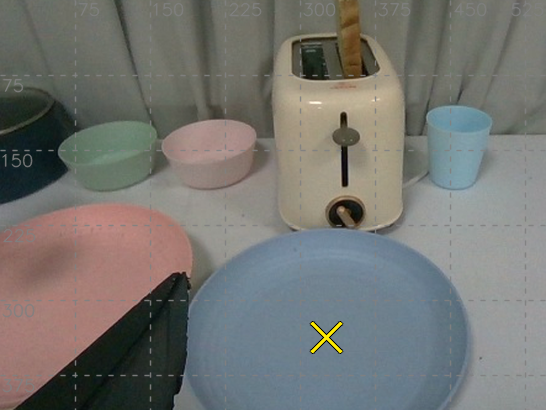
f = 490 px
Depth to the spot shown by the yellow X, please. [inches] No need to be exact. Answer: The depth is 16 inches.
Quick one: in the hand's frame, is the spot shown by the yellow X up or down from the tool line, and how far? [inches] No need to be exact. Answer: Should be 10 inches down.
